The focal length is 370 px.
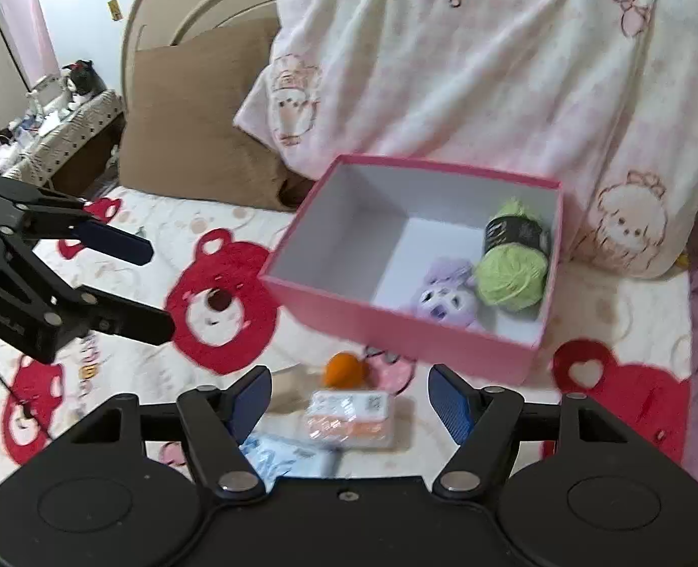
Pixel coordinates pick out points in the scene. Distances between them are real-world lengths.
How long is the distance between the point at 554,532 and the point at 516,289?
1.106 feet

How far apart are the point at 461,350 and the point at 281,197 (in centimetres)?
38.4

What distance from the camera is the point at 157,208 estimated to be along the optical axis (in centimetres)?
71.9

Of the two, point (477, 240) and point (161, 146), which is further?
point (161, 146)

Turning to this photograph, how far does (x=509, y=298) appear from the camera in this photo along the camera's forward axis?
351 mm

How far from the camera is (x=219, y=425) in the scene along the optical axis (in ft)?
0.24

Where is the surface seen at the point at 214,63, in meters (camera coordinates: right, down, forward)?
(-0.238, -0.391, 0.550)

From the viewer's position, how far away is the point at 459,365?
356 mm

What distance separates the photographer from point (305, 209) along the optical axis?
1.424ft

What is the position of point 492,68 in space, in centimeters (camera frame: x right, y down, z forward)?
(15.4, -23.2, 33.3)

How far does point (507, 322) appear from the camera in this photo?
0.39 metres

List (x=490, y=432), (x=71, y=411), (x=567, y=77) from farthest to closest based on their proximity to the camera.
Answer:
(x=71, y=411) → (x=567, y=77) → (x=490, y=432)

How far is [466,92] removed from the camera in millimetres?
366

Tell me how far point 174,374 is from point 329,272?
25.7cm

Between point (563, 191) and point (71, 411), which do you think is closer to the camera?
point (563, 191)

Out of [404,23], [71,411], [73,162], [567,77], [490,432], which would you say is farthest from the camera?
[73,162]

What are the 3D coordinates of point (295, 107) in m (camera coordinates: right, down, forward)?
(-0.076, -0.247, 0.479)

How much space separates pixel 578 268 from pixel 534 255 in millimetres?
104

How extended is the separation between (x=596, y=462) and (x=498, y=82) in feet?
1.32

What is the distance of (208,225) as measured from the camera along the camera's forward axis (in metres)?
0.63

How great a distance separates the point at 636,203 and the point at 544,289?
150 mm

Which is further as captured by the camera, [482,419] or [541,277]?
[541,277]

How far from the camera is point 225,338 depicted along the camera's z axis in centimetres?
48.4
